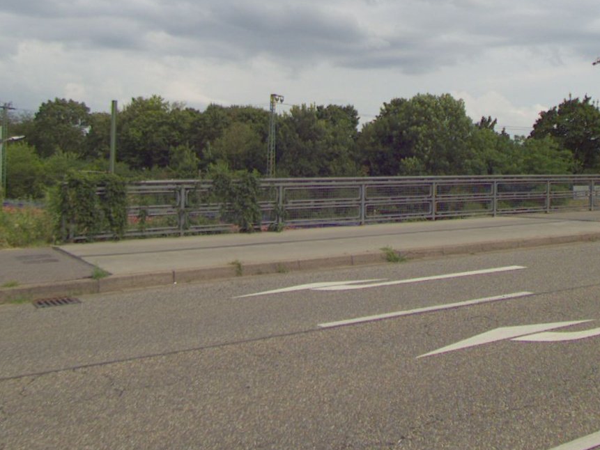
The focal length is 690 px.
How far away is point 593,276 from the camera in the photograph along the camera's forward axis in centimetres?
924

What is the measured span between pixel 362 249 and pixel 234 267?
2.38 m

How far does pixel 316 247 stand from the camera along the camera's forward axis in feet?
37.6

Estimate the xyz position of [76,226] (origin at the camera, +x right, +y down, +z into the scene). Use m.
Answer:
(-3.82, 0.02, 11.91)

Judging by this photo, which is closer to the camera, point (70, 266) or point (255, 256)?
point (70, 266)

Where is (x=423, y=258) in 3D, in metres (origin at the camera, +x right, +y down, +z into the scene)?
(2.03, 0.51, 11.50)

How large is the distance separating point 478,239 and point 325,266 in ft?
12.0

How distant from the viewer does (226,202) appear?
13624 mm

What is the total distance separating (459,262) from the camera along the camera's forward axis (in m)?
10.9

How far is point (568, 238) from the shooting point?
550 inches

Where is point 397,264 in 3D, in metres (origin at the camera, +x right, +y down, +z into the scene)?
(1.50, 0.56, 10.76)

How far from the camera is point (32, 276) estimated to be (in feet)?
29.0

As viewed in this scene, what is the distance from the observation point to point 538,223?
15548 mm

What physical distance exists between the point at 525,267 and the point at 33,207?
979 centimetres

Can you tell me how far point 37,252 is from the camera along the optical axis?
35.5ft

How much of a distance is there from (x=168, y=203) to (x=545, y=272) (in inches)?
269

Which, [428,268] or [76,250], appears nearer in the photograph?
[428,268]

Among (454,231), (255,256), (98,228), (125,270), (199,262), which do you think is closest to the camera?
(125,270)

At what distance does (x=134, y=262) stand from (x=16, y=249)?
2.53m

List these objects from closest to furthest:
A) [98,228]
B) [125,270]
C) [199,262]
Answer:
[125,270], [199,262], [98,228]

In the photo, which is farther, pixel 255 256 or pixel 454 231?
pixel 454 231

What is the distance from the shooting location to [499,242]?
12.9m

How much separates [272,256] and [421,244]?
2.94 m
